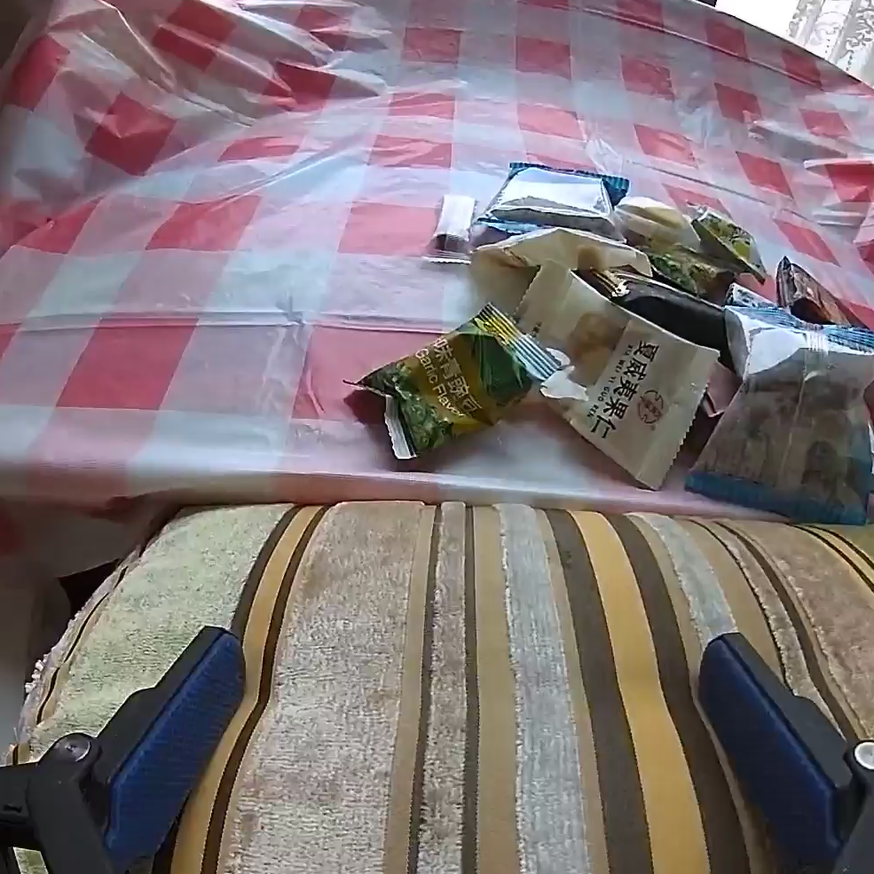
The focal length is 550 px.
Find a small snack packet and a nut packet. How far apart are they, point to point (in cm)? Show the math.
Small snack packet: pixel (458, 383), depth ≈ 20.1 cm
Nut packet: pixel (630, 391), depth ≈ 20.1 cm
Offset in the image plane ≈ 6.5 cm
Depth offset = 20.1 − 20.1 = 0.0 cm
Total distance = √(offset in the image plane² + depth offset²) = √(6.5² + 0.0²) = 6.5 cm
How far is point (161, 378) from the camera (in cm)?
20.2
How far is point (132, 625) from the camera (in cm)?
11.9
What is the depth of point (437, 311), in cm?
24.3
